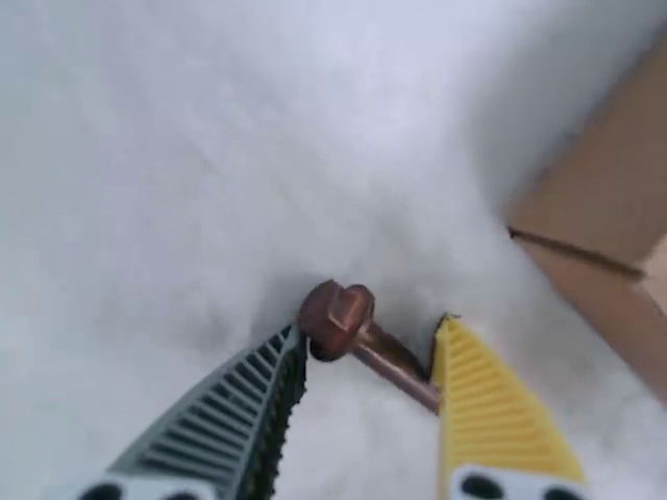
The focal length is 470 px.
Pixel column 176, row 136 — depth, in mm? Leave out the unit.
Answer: 114
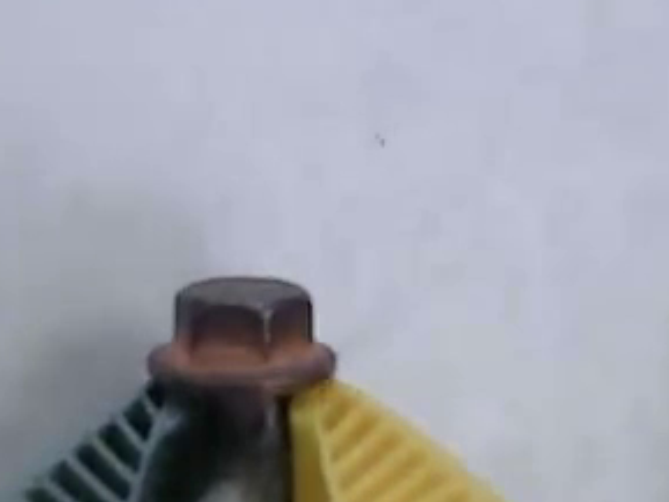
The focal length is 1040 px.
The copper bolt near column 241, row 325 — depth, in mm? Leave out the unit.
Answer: 120
